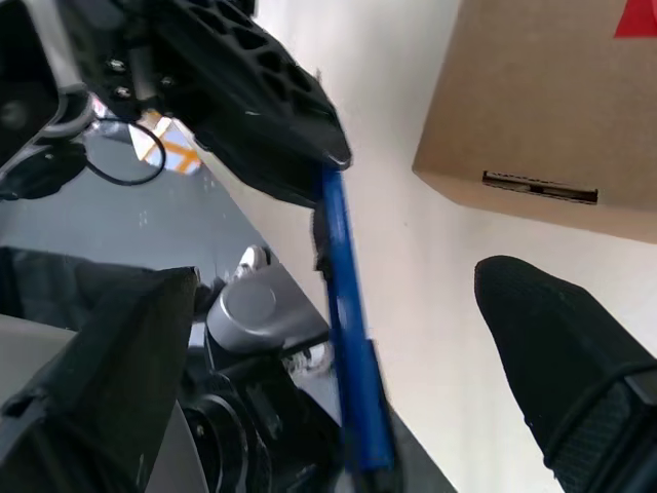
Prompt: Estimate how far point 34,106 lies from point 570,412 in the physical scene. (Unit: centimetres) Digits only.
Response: 16.5

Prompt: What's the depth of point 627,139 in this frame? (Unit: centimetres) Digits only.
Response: 11.9

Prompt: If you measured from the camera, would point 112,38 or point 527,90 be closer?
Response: point 112,38

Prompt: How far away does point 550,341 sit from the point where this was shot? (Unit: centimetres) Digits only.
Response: 6.9

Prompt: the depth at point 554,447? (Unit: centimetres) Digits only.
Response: 6.8

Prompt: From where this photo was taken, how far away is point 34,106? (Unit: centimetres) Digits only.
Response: 12.9

